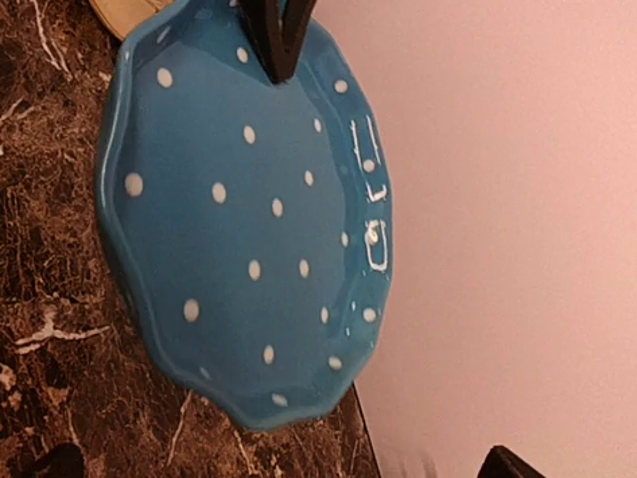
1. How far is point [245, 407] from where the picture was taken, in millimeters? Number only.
158
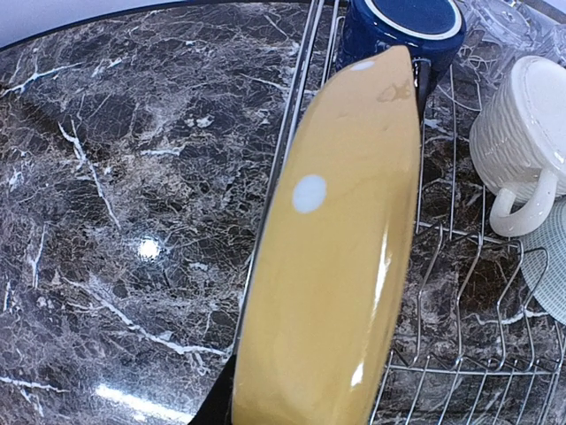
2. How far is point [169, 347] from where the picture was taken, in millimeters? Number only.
231
